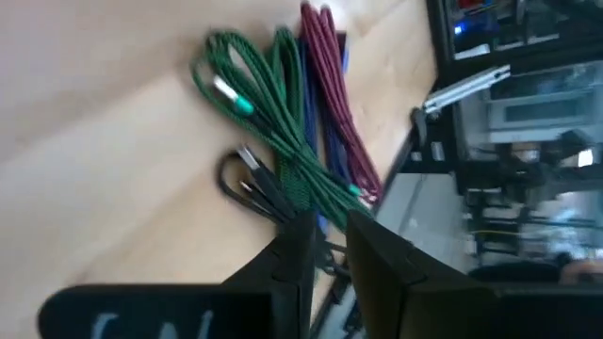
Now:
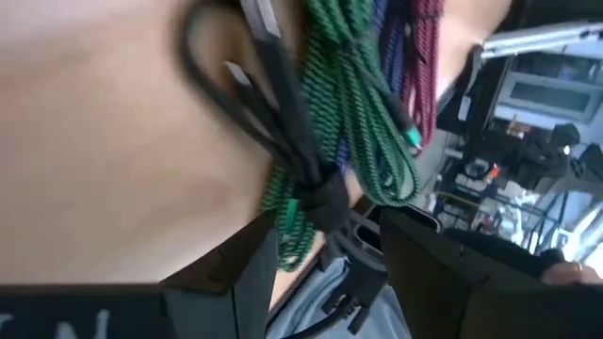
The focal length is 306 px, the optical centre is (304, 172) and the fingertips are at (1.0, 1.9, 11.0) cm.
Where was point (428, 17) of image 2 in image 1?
[344, 122]
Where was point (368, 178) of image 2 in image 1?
[337, 223]
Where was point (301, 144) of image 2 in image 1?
[287, 211]
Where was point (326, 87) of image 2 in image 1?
[295, 179]
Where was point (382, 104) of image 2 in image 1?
[327, 179]
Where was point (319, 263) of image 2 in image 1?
[333, 297]
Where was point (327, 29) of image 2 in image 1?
[283, 153]
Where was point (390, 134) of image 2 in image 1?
[338, 193]
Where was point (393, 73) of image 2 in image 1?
[338, 157]
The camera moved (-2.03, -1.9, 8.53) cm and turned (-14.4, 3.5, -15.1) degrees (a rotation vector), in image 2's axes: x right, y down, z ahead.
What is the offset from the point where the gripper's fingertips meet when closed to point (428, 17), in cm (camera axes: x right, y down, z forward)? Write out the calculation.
Match in image 1: (344, 122)
Lens distortion: small
Corrected for the turn = (344, 122) rotated by (14.4, -3.5, 15.1) degrees = (350, 50)
Parallax in x = 350 − 428 = -78 px
Pixels from centre = 350 − 304 = 46 px
Depth = (focal length × move right − pixels from centre × move ahead) / parallax = (306 × (-2.03) − 46 × 8.53) / (-78) = (-621.18 − 392.38) / (-78) = -1013.56 / (-78) = 13.0 cm
Right of the camera = (x − centre x) × depth / focal length = (428 − 304) × 13.0 / 306 = 5.3 cm
Down from the camera = (y − centre y) × depth / focal length = (17 − 172) × 13.0 / 306 = -6.6 cm
From the fingertips = (right, down, depth) − fingertips = (5.3, -6.6, 13.0) − (1.0, 1.9, 11.0) = (4.3, -8.5, 2.0) cm
Would the fingertips close on that exact spot? no
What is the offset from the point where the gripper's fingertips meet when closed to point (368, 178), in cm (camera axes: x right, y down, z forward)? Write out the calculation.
Match in image 1: (337, 223)
Lens distortion: small
Corrected for the turn = (337, 223) rotated by (14.4, -3.5, 15.1) degrees = (314, 151)
Parallax in x = 314 − 368 = -54 px
Pixels from centre = 314 − 304 = 10 px
Depth = (focal length × move right − pixels from centre × move ahead) / parallax = (306 × (-2.03) − 10 × 8.53) / (-54) = (-621.18 − 85.3) / (-54) = -706.48 / (-54) = 13.1 cm
Right of the camera = (x − centre x) × depth / focal length = (368 − 304) × 13.1 / 306 = 2.7 cm
Down from the camera = (y − centre y) × depth / focal length = (178 − 172) × 13.1 / 306 = 0.3 cm
From the fingertips = (right, down, depth) − fingertips = (2.7, 0.3, 13.1) − (1.0, 1.9, 11.0) = (1.7, -1.6, 2.1) cm
Would the fingertips close on that exact spot? no
